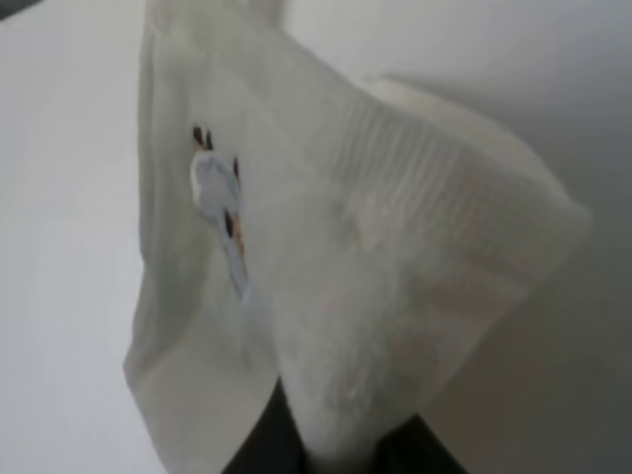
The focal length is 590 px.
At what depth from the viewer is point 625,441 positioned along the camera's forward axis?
0.475ft

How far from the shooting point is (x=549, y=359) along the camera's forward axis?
0.160 metres

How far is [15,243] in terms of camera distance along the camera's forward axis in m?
0.426

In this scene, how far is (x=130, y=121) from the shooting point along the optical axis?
321 mm

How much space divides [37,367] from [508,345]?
0.327 metres

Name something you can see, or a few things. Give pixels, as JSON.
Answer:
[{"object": "cream towel", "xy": [375, 268]}]

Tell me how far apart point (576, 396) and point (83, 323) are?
27.9 centimetres

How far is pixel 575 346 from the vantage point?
0.508 ft

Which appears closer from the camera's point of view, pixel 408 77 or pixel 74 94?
pixel 408 77

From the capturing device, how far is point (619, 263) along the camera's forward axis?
0.148 meters

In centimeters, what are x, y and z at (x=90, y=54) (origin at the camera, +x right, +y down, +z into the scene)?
(-13.4, -11.1, 35.9)

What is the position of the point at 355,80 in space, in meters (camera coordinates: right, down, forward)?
(0.014, -0.057, 0.210)

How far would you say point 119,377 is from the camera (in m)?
0.313

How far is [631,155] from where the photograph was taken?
0.146m

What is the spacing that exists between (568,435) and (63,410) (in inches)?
11.86

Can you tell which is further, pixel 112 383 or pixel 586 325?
pixel 112 383

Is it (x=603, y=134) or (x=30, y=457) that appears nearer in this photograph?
(x=603, y=134)

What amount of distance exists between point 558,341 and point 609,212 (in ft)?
0.117
